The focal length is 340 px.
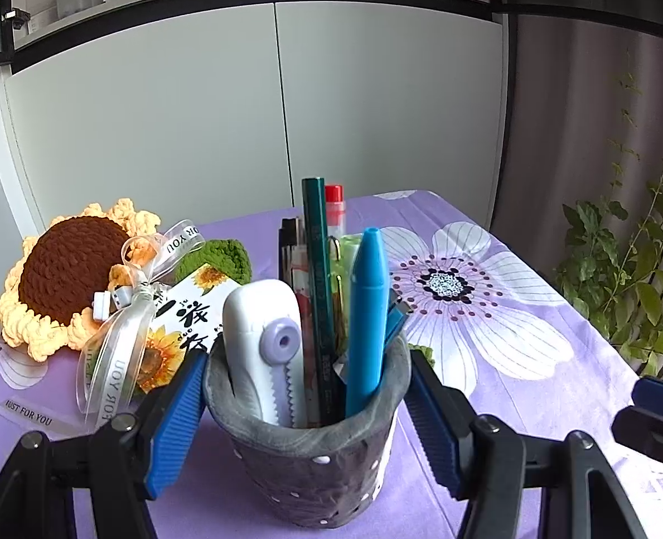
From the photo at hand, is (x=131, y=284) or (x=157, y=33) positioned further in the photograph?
(x=157, y=33)

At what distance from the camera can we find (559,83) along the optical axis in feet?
1.85

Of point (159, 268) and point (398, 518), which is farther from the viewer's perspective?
point (159, 268)

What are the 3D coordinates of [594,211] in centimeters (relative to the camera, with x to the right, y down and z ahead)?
(40.8, -8.7, 40.8)

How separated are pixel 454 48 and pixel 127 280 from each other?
72.6cm

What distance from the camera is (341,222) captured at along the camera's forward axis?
0.11 m

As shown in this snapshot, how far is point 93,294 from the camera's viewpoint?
239 mm

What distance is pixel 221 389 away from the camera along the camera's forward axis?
0.327 feet

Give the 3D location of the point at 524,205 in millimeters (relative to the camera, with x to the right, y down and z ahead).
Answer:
(510, -165, 785)

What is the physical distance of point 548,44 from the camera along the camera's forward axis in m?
0.54

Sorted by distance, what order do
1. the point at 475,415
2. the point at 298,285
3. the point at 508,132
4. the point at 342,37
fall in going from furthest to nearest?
1. the point at 508,132
2. the point at 342,37
3. the point at 298,285
4. the point at 475,415

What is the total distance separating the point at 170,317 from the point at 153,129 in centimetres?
43.3

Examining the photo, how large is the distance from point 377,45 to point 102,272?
1.936 feet

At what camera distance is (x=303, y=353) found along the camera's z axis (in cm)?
10.8

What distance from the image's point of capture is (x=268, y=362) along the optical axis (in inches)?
3.99

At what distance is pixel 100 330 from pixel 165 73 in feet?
1.54

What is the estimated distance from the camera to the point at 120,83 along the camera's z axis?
1.425ft

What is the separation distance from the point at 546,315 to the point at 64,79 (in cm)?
75.7

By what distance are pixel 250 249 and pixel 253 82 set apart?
1.115 feet

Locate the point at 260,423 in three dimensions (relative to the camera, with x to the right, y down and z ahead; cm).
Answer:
(-2.0, 4.5, 9.0)

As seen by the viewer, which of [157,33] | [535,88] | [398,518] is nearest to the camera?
[398,518]

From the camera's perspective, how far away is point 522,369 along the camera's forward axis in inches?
8.75

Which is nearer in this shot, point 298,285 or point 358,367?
point 358,367
